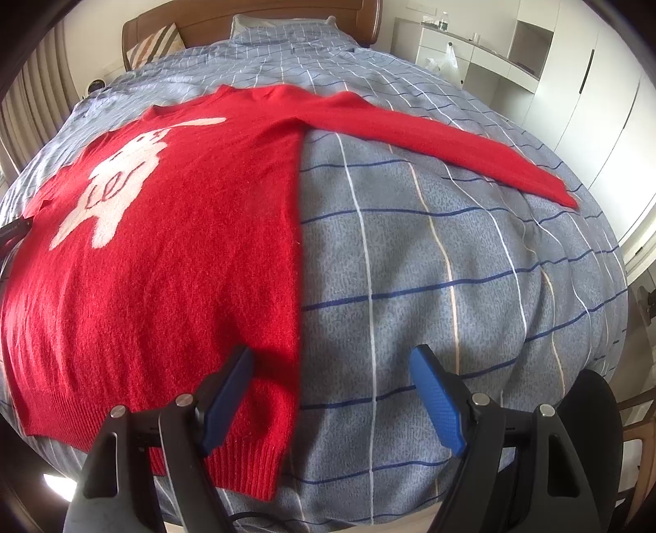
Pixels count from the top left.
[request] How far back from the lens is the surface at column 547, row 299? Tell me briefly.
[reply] Maybe 13 cm.
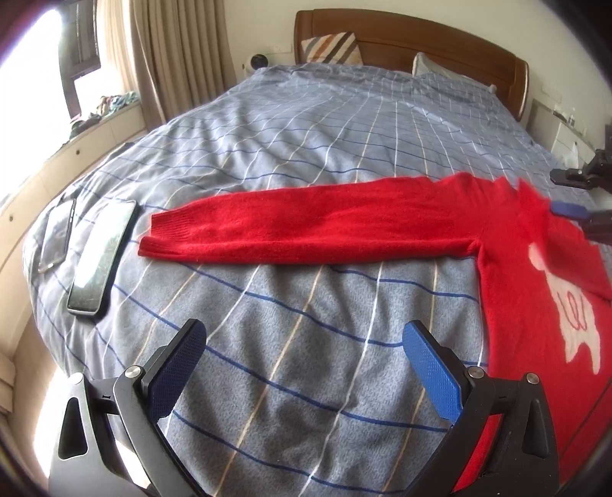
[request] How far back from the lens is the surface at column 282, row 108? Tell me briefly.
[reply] Maybe 48 cm.
